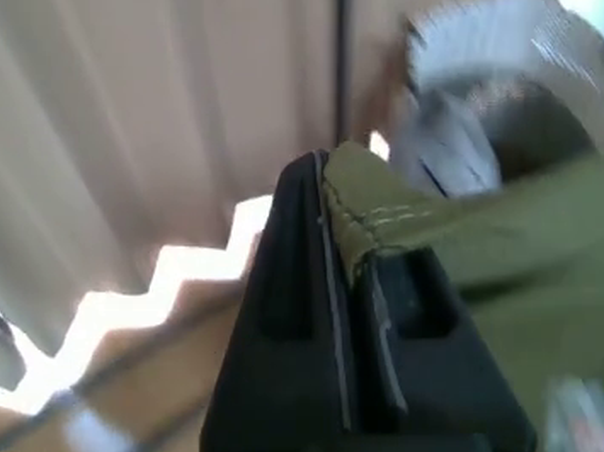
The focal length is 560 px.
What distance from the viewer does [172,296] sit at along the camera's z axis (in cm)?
113.1

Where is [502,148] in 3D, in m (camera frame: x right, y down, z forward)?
(0.421, -0.164, 1.168)

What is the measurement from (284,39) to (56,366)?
72.5 centimetres

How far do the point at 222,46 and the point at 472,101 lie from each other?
1.744 ft

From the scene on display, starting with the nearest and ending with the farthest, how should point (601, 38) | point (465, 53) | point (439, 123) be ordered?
point (439, 123), point (601, 38), point (465, 53)

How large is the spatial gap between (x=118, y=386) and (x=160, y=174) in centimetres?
39.7

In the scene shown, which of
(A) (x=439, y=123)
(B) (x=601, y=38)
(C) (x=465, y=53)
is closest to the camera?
(A) (x=439, y=123)

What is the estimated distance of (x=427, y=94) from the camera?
681mm

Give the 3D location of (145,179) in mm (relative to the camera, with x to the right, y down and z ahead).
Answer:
(-274, -83, 967)

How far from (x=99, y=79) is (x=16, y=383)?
1.919 feet

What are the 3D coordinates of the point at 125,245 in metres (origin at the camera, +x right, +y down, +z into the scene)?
(-0.312, 0.033, 0.981)

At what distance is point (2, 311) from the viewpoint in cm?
88.8

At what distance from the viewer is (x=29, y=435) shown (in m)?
0.97

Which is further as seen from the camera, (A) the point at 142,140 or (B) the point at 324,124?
(B) the point at 324,124

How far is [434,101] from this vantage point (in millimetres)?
684

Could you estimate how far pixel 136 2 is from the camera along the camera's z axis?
697mm

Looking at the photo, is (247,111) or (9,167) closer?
(9,167)

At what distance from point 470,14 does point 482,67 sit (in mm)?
135

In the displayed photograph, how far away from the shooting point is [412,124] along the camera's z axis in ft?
2.25

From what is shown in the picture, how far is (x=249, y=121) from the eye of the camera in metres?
1.00

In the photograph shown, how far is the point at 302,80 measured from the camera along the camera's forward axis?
989 millimetres

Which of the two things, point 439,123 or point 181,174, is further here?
point 181,174

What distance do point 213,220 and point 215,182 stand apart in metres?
0.10
